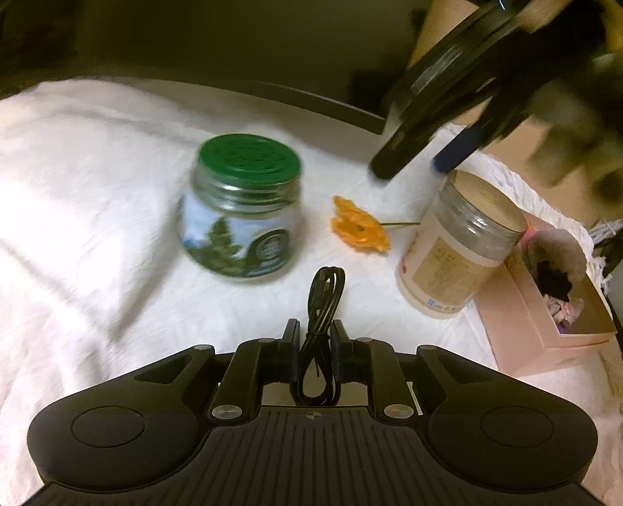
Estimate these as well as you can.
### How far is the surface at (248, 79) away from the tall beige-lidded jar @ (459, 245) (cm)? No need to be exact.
23 cm

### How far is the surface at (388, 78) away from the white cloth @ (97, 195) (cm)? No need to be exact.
25 cm

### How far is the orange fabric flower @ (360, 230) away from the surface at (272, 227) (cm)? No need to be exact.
11 cm

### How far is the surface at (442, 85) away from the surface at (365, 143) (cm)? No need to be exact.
22 cm

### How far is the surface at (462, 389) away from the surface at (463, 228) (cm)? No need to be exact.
13 cm

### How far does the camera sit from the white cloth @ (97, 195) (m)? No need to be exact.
0.16 m

